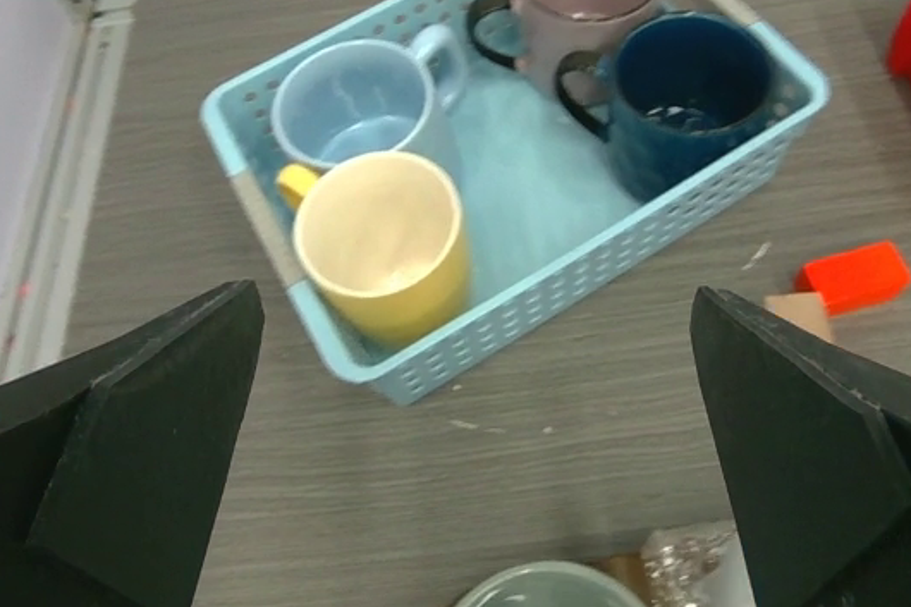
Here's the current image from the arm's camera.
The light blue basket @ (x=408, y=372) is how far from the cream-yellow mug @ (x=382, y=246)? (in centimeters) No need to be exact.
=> Close to 6cm.
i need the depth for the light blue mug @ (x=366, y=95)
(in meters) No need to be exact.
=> 0.45m.
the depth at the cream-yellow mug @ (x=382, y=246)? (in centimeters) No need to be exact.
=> It's about 36cm away.
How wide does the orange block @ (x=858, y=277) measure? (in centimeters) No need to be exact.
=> Somewhere near 3cm.
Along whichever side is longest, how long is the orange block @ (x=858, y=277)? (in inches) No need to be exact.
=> It's about 2in long.
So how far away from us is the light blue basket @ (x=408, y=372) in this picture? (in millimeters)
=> Its depth is about 365mm.
